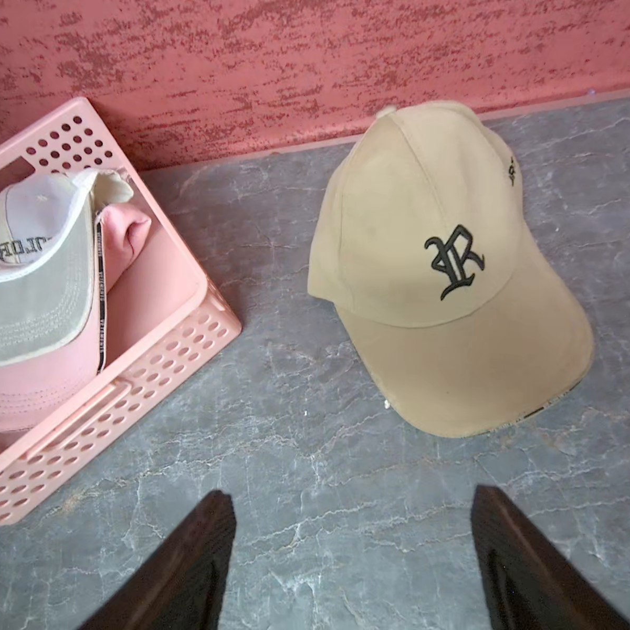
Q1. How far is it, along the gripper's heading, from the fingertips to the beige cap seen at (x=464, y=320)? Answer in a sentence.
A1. Depth-wise, along the approach, the beige cap lies in front of the fingers by 16.9 centimetres.

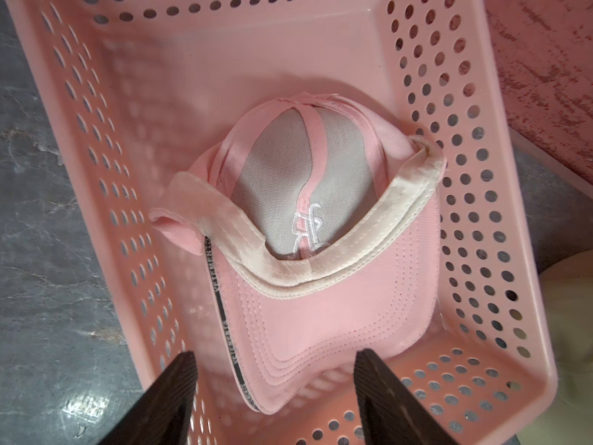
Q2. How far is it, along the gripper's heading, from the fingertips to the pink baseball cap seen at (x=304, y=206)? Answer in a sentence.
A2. Depth-wise, along the approach, the pink baseball cap lies in front of the fingers by 12.2 centimetres.

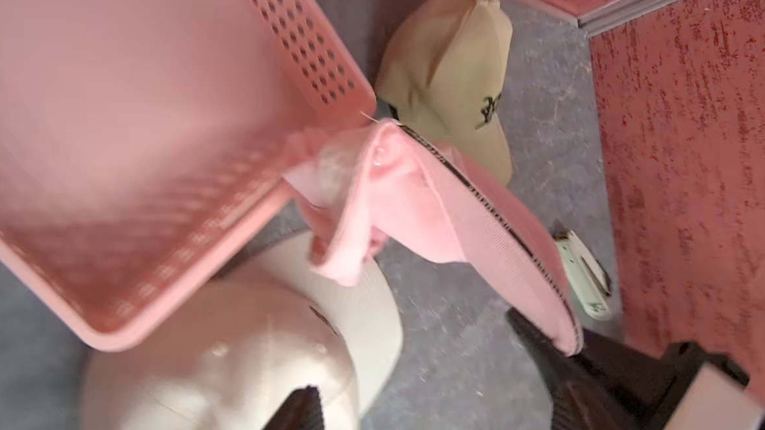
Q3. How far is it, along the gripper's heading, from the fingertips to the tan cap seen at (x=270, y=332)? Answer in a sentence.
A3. Depth-wise, along the approach, the tan cap seen at (x=270, y=332) lies in front of the fingers by 14.5 centimetres.

